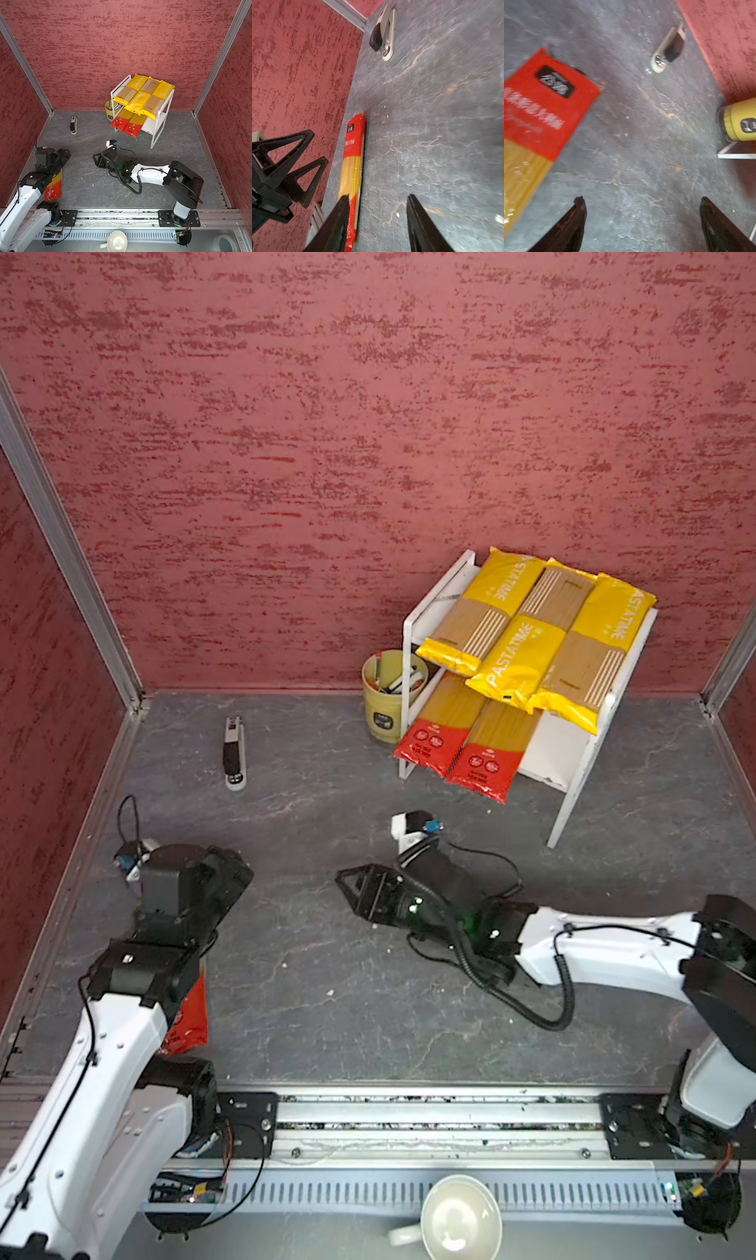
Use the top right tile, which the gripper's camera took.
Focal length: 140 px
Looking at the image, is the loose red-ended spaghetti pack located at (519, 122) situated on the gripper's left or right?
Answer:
Left
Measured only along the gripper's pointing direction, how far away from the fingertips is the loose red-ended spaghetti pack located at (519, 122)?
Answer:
About 0.068 meters
